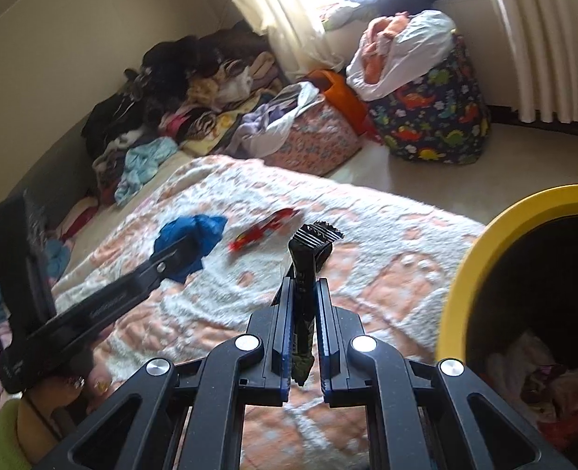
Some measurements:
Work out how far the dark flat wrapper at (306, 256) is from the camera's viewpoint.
12 cm from the camera.
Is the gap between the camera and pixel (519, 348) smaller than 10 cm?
no
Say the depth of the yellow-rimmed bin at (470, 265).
Maybe 18 cm.
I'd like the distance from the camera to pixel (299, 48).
Roughly 144 cm.
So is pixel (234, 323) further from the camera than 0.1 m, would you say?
yes
